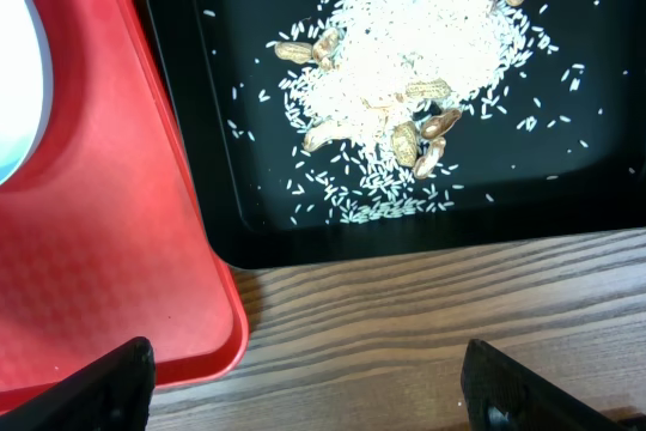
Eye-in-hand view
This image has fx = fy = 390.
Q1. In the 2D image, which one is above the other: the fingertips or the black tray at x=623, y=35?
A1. In the 2D image, the black tray at x=623, y=35 is above the fingertips.

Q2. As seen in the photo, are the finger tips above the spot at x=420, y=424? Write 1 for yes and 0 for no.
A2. 1.

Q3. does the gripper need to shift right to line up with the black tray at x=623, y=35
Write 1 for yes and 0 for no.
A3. 1

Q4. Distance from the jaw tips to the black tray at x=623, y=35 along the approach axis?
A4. The black tray at x=623, y=35: 0.156 meters.

